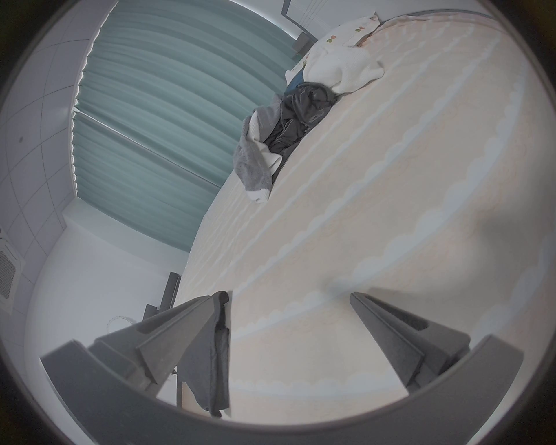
The distance from the camera to the surface at (282, 142) is 12.7 inches.
The camera's distance to the surface at (356, 240) comes out to 4.8 inches.
The surface at (385, 172) and the surface at (282, 142) are 10.3 inches apart.
